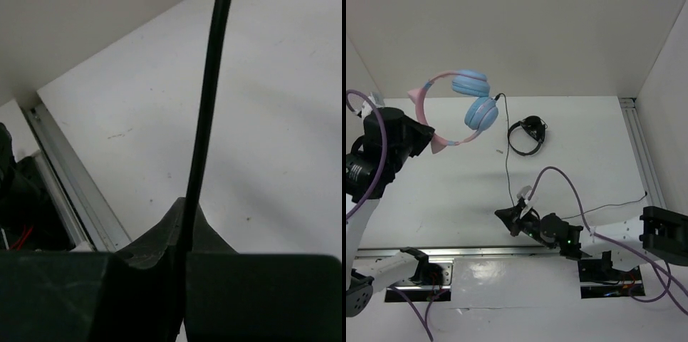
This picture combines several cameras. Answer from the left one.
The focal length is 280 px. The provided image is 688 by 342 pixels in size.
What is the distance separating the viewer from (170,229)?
10.0cm

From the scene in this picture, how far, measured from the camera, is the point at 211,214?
31.0 cm

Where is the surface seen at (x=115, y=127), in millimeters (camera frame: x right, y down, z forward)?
(-85, -68, 445)

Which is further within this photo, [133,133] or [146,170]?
[133,133]

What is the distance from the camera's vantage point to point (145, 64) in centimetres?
52.1

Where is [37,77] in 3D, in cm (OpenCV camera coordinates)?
(-26.6, -18.8, 58.2)

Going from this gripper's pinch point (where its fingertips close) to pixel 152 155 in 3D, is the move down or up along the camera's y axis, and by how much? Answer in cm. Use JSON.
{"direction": "up", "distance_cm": 3.9}

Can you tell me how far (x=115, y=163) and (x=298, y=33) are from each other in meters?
0.367

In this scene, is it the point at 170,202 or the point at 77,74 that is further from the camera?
the point at 77,74

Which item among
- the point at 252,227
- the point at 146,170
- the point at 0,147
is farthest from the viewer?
the point at 146,170

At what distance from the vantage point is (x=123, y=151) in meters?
0.409

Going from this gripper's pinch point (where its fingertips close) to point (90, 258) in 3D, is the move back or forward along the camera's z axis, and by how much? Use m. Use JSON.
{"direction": "back", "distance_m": 0.115}

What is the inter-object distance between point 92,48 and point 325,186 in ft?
1.762

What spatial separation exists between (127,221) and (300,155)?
0.717 feet

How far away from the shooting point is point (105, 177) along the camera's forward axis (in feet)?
1.285

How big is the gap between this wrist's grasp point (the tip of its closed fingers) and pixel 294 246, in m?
0.168

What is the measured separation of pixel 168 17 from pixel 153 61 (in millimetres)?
157

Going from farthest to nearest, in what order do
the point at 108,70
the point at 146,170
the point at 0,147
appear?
the point at 108,70
the point at 146,170
the point at 0,147

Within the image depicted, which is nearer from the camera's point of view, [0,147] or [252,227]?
[252,227]

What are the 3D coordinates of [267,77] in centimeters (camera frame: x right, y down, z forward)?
(14.5, -14.0, 40.6)

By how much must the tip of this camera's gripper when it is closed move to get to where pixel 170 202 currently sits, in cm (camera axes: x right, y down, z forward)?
(-0.9, 2.0, 18.7)

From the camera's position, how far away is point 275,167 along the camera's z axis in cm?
31.7

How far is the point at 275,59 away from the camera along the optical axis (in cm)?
42.5

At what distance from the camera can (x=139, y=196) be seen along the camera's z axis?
355mm

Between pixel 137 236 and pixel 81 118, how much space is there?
0.254 meters

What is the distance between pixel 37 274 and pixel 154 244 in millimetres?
54

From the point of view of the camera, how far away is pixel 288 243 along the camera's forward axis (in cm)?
26.5
